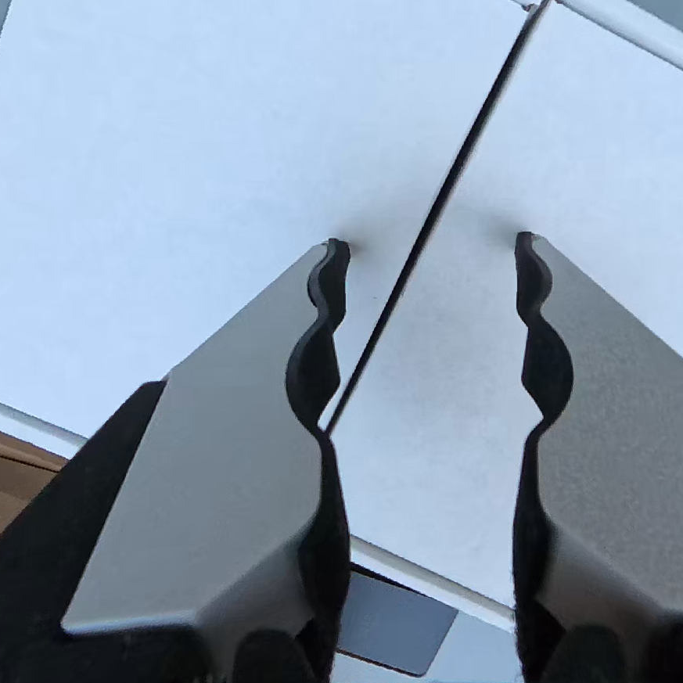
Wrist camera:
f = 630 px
What's the distance between point [561, 199] and point [130, 260]?
[A] 19.9 cm
[B] 10.7 cm
[C] 5.7 cm
B

dist point [505, 574] to point [481, 498]?
[A] 1.2 cm
[B] 2.4 cm
B

What's the 3D distance point [85, 31] to point [152, 52]? Answer in cm.
1.5 cm

